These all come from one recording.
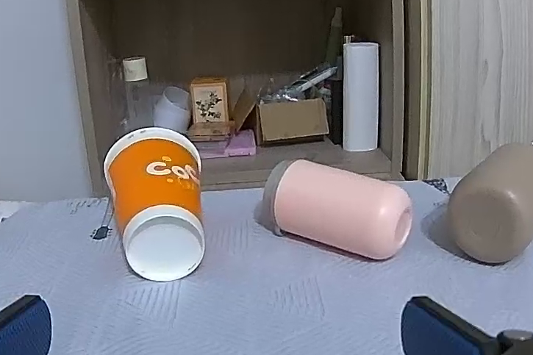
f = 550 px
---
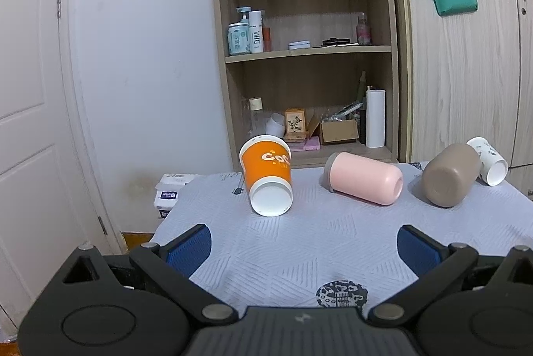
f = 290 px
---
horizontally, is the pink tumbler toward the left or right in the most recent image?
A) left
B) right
B
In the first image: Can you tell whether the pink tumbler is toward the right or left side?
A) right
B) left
A
